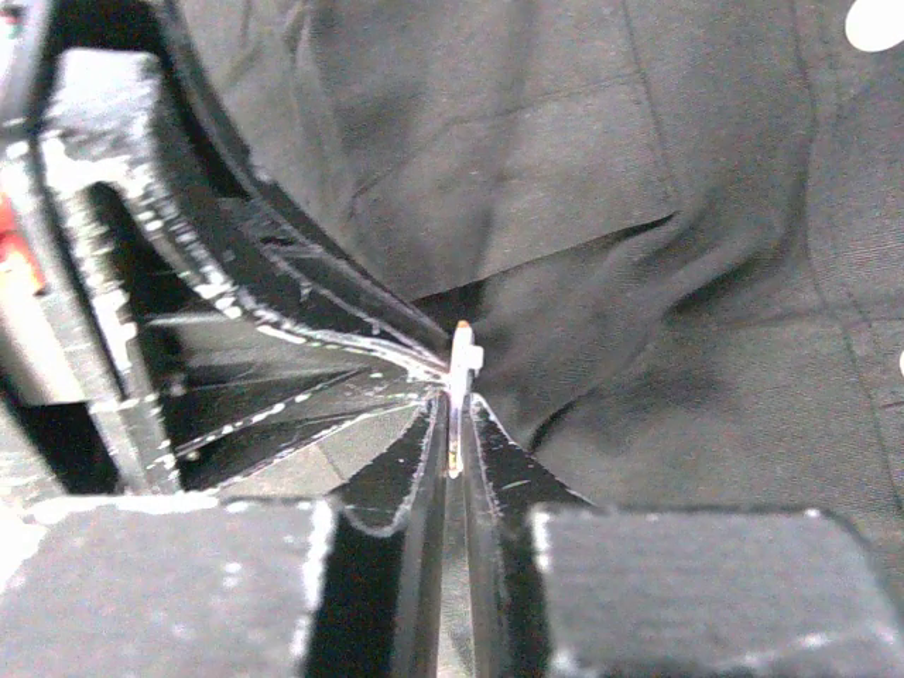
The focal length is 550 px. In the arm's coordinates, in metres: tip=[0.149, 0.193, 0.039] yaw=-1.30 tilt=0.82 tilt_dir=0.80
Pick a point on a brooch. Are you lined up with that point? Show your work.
Brooch: at (464, 355)
Spot straight below the gripper: (478, 391)
Error right in the picture ≈ 0.002 m
Error up in the picture ≈ 0.013 m
Picture right, in the arm's axes = (cos(yaw), sin(yaw)) = (cos(-1.30), sin(-1.30)) = (0.267, -0.964)
Picture up, in the arm's axes = (-sin(yaw), cos(yaw)) = (0.964, 0.267)
Move = error right × picture right + error up × picture up = 0.002 × (0.267, -0.964) + 0.013 × (0.964, 0.267) = (0.013, 0.002) m
Target = tip + move = (0.149, 0.193) + (0.013, 0.002) = (0.162, 0.195) m
Length of the move = √(0.013² + 0.002²) = 0.013 m
Lined up (within 0.02 m)? 0.013 < 0.02, so yes
